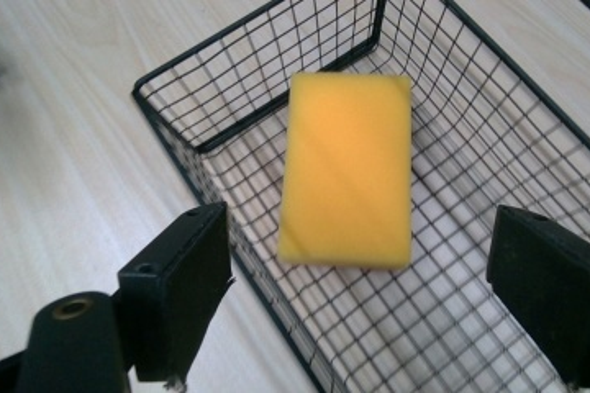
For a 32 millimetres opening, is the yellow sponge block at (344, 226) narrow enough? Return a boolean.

False

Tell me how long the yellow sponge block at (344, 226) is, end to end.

It's about 106 millimetres long.

